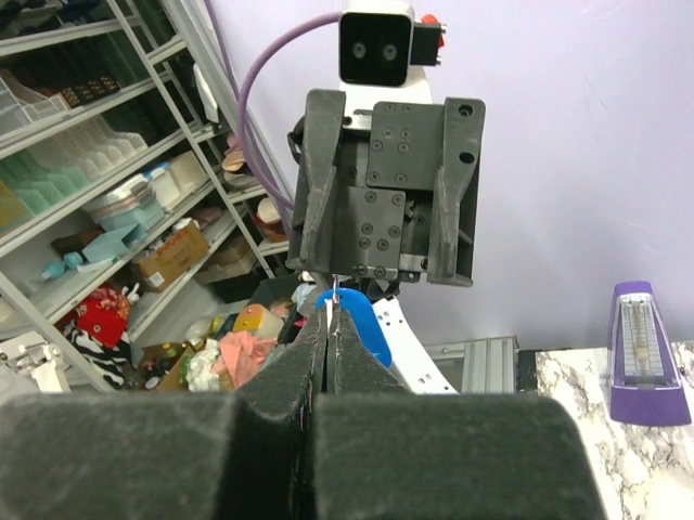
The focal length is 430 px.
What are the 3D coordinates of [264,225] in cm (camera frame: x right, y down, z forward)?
(-52.3, -22.2, 259.6)

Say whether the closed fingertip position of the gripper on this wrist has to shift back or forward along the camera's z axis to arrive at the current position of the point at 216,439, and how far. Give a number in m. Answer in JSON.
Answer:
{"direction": "back", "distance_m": 0.114}

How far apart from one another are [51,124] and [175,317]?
1211mm

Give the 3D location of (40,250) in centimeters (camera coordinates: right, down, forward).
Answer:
(-147.2, -5.5, 200.2)

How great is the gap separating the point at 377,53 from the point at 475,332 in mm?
679

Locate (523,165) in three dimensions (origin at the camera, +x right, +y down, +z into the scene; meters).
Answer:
(0.248, -0.139, 0.607)

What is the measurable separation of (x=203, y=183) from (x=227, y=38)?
6.720 feet

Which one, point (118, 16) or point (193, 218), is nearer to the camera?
point (118, 16)

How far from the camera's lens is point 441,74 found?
563 millimetres

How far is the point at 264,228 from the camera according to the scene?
2.605 metres

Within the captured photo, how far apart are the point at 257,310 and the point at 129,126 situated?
1261 mm

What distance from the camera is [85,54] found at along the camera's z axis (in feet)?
7.153

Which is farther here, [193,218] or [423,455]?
[193,218]

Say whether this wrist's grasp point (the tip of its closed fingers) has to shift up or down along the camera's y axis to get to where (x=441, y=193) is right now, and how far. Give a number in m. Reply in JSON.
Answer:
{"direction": "up", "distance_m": 0.051}

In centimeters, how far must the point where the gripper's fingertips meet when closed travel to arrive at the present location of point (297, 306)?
216.6

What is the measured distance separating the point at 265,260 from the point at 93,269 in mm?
1048

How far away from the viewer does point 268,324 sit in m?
2.257

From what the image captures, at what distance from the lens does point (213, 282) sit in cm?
283.7

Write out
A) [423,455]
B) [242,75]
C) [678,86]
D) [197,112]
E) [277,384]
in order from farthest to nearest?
[197,112]
[242,75]
[678,86]
[277,384]
[423,455]

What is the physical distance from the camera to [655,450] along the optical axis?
0.552m

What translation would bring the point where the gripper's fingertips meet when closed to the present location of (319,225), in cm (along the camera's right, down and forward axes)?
(-0.7, -3.5, 3.3)

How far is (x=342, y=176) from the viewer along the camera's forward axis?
0.766 feet

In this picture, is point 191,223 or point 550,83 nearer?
point 550,83

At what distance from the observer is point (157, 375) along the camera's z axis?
2.015m

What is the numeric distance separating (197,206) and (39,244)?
90.5 centimetres

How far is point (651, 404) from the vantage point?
56.3 cm

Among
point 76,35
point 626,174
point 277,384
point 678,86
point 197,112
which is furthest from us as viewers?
point 197,112
